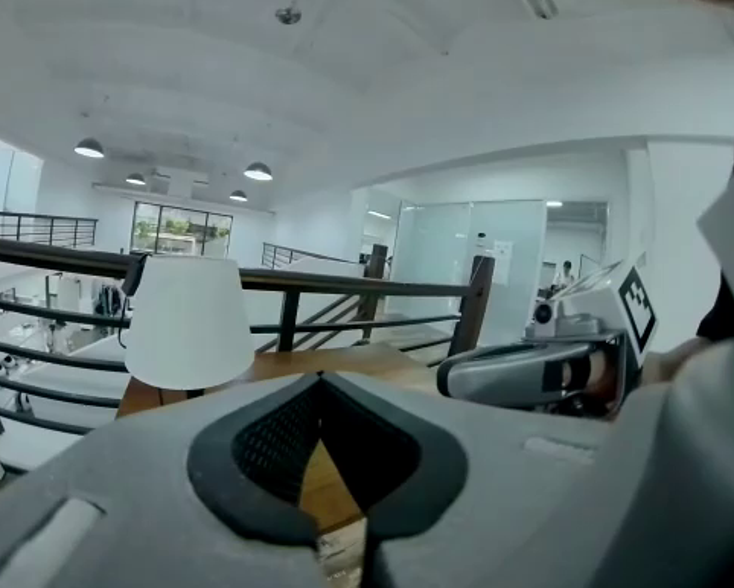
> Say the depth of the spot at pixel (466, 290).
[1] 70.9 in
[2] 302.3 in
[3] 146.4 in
1
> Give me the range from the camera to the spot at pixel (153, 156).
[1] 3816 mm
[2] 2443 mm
1
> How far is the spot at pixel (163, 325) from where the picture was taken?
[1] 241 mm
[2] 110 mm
1
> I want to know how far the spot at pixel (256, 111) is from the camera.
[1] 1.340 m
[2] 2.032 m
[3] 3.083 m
3
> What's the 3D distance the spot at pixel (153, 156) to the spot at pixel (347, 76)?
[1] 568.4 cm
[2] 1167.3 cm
1
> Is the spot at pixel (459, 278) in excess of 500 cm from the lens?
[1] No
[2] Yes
1
